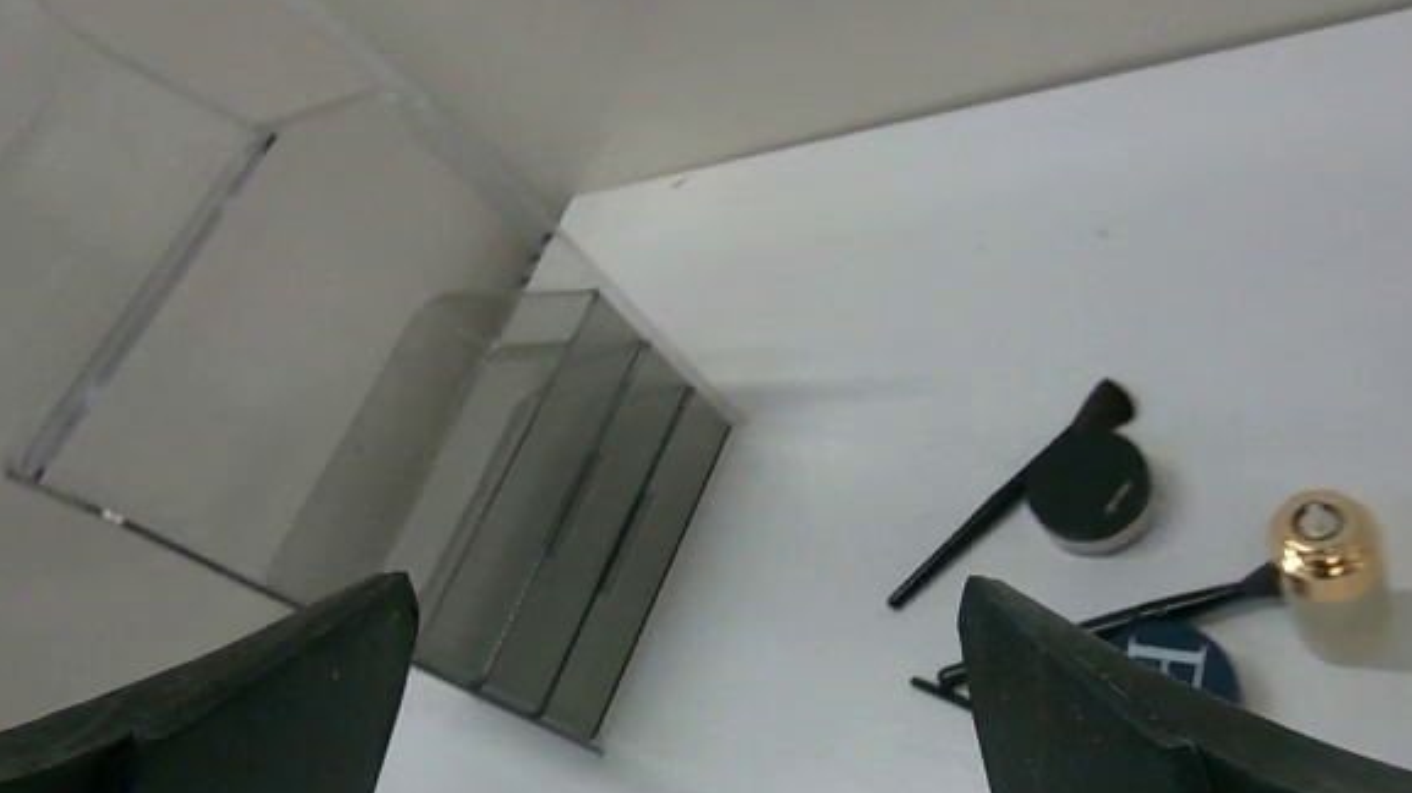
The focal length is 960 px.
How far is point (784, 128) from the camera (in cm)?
82.4
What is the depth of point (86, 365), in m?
0.526
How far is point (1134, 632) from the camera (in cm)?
44.1
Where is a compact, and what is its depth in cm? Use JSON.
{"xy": [1085, 485], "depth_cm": 49.1}
